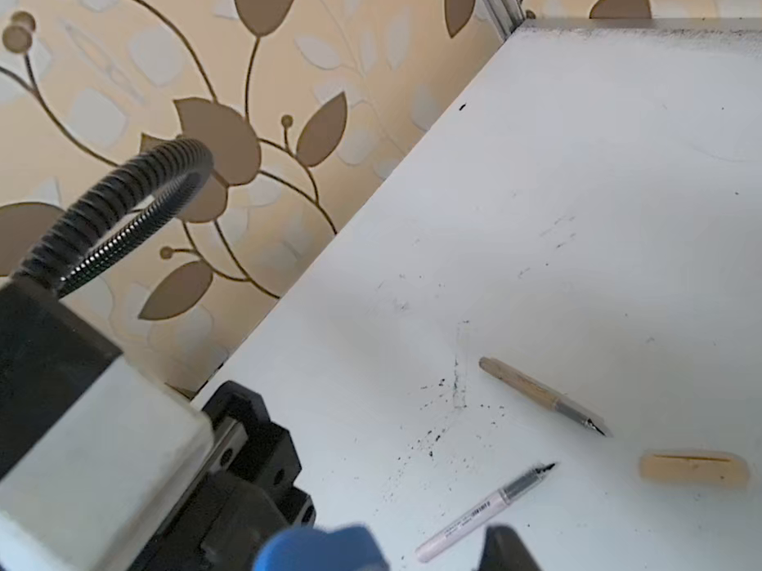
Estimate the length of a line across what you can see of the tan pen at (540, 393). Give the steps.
Physical size ≈ 11.6 cm
Opposite edges: (479, 360), (608, 431)
Size in the image = √((608 - 479)² + (431 - 360)²) = 147 px
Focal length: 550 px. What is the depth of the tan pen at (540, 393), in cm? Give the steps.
Depth = focal length × physical size / size in the image = 550 × 11.6 / 147 = 43.4 cm
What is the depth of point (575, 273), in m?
0.485
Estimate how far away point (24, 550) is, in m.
0.083
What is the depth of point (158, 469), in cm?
9.1
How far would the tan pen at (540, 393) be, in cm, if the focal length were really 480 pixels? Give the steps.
Depth = focal length × physical size / size in the image = 480 × 11.6 / 147 = 37.9 cm
